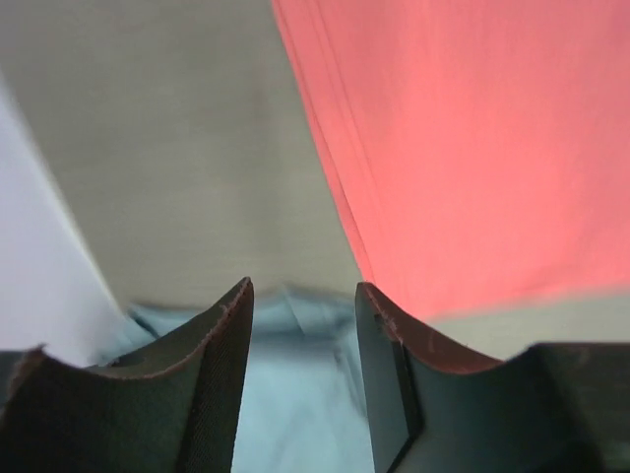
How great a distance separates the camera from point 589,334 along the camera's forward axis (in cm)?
27.3

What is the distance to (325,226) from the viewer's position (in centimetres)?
28.7

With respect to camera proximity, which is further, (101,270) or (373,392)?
(101,270)

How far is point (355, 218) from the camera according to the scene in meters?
0.278

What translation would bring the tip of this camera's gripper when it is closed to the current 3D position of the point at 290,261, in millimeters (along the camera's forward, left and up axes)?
(158, 16, 0)

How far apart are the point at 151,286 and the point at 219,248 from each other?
3.43 inches

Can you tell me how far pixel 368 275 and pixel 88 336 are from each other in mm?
303

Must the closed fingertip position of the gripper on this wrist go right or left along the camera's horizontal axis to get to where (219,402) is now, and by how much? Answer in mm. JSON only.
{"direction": "left", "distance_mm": 19}

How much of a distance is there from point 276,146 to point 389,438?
0.216 metres

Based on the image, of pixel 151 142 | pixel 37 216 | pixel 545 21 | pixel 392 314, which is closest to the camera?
pixel 392 314

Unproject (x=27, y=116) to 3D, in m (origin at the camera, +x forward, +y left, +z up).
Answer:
(0.307, 0.232, 0.098)

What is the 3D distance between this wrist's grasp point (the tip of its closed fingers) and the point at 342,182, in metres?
0.134

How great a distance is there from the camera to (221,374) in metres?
0.092

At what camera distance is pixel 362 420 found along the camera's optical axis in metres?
0.325

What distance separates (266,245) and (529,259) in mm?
190

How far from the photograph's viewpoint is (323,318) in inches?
12.27

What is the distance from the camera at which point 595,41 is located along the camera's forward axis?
203 mm

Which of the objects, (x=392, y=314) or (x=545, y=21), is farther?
(x=545, y=21)

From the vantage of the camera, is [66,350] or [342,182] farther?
[66,350]

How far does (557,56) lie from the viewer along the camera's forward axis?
0.687ft

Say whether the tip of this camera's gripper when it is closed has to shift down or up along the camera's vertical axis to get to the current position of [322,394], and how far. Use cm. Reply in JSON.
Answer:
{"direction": "down", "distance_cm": 10.9}

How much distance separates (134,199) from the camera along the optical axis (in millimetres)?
317

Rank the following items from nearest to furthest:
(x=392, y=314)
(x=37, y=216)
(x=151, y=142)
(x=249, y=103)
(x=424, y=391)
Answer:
1. (x=424, y=391)
2. (x=392, y=314)
3. (x=249, y=103)
4. (x=151, y=142)
5. (x=37, y=216)

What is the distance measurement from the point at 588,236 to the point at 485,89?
116 mm

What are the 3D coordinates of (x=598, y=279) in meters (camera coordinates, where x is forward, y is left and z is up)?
(0.255, -0.189, -0.027)

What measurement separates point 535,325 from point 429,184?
133 millimetres

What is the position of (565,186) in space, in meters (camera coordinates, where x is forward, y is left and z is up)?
(0.237, -0.154, 0.032)
